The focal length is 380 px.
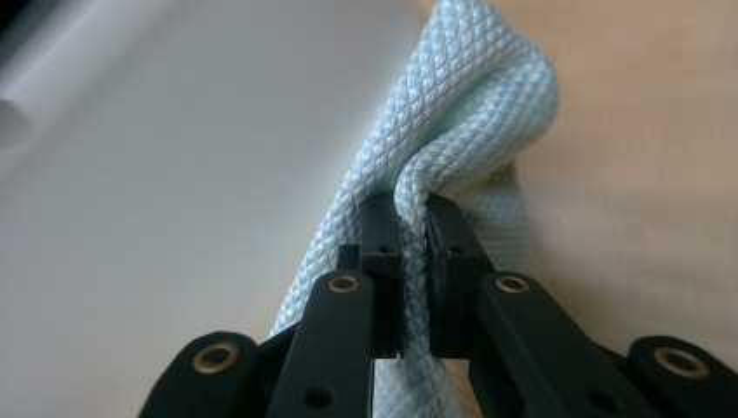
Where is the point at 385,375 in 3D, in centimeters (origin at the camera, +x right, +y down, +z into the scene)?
(0.4, 3.7, 8.5)

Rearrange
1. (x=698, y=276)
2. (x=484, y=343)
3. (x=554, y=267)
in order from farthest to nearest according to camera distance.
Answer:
(x=554, y=267) → (x=698, y=276) → (x=484, y=343)

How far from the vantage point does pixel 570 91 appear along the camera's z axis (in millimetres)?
181

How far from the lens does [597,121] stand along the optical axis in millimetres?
165

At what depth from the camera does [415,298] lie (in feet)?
0.27

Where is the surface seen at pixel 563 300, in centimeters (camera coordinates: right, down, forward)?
(7.2, 3.4, 13.8)

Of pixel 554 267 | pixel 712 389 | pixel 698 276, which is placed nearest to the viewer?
pixel 712 389

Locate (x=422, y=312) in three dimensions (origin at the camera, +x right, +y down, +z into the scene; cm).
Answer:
(1.2, 2.3, 8.2)

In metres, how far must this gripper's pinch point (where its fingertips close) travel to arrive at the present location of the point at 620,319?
0.08

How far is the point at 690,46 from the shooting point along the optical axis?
0.524ft

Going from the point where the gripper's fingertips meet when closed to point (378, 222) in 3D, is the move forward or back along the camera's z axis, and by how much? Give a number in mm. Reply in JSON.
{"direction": "back", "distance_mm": 25}

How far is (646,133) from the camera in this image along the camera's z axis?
15.2 cm

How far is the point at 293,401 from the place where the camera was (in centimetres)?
4.8

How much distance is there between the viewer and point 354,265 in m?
0.09

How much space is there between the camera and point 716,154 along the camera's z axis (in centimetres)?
13.5

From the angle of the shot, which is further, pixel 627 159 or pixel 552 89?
pixel 627 159

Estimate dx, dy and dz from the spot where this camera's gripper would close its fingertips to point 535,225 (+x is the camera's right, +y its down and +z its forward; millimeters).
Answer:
(61, 1, 45)

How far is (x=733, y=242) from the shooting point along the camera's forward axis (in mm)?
120

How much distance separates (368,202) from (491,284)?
0.126 feet

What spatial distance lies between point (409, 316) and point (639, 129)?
0.14 meters

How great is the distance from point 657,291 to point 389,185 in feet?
0.33

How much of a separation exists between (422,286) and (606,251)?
0.306 ft

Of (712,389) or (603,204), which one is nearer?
(712,389)

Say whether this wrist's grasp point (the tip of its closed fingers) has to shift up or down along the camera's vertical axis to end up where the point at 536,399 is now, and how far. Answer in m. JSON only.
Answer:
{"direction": "down", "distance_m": 0.018}

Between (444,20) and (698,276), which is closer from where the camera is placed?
(444,20)

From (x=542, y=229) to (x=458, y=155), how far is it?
0.08m

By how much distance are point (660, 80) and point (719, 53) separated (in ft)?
0.07
